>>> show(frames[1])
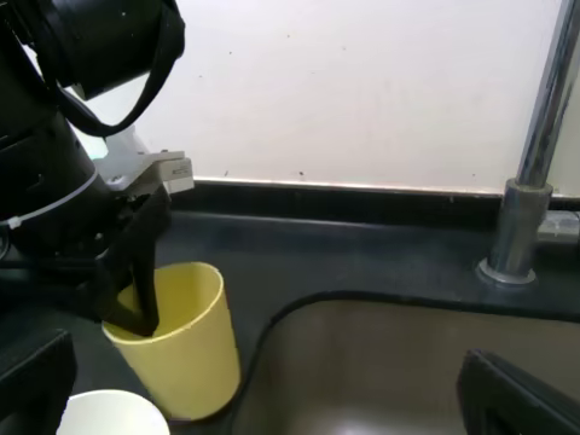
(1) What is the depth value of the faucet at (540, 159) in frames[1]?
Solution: It's 36.8cm away.
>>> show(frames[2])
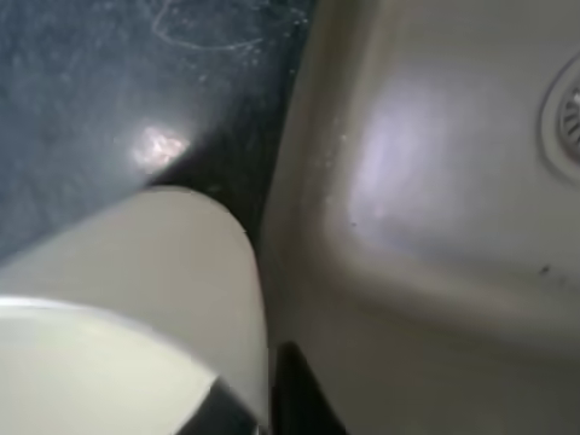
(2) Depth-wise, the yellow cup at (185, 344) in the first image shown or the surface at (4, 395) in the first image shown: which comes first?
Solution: The surface at (4, 395) in the first image shown is nearer.
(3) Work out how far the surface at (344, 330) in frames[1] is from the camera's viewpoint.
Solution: Somewhere near 38.7cm.
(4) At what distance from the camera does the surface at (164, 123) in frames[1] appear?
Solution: About 51.0cm from the camera.
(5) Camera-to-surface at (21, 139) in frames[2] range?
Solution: About 13.3cm from the camera.
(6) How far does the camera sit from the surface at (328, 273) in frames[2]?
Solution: 33.1cm or so.
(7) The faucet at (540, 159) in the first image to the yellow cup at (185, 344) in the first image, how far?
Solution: Around 34.3cm, point to point.
